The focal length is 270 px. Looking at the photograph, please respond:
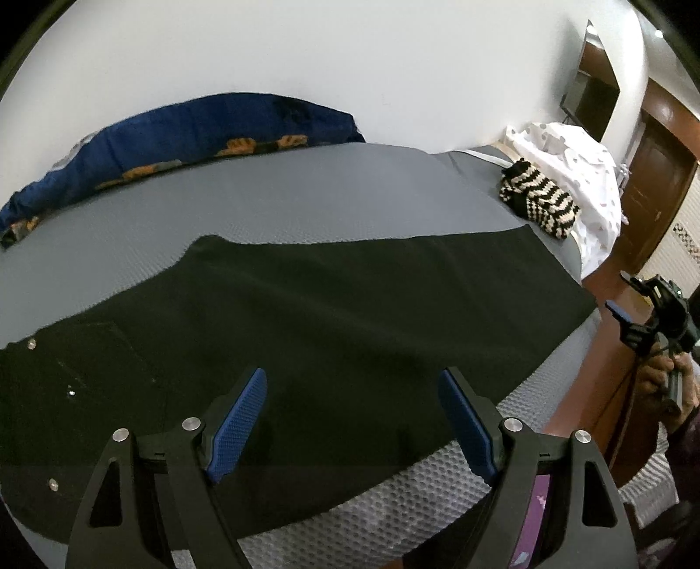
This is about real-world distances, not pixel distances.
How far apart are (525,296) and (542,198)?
0.517 metres

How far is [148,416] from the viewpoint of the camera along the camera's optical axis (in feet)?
0.407

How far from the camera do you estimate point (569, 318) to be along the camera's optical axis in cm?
27.8

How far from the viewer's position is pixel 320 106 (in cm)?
45.4

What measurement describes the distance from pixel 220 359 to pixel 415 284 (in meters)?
0.181

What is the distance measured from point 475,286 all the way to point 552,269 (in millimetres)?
207

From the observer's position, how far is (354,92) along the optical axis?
49.2 cm

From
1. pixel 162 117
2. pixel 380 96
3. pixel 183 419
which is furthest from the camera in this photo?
pixel 380 96

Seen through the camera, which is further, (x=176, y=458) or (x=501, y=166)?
(x=501, y=166)

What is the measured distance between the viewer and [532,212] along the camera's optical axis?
0.591 meters

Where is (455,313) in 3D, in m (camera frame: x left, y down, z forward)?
(-0.096, 0.017, 0.237)

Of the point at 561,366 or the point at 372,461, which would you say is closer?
the point at 372,461

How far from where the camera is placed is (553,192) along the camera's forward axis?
62.0 cm

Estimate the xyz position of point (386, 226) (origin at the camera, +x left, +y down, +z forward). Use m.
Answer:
(-0.044, -0.086, 0.328)

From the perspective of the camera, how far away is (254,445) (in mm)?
136

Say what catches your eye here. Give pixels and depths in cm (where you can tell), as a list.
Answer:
- black-and-white striped knit (538,201): 57.8 cm
- grey mattress (306,197): 34.3 cm
- wooden floor (600,285)
- white dotted cloth (582,175)
- brown door (652,197)
- blue patterned pillow (184,136): 32.2 cm

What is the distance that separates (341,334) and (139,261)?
223mm

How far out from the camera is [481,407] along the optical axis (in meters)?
0.081
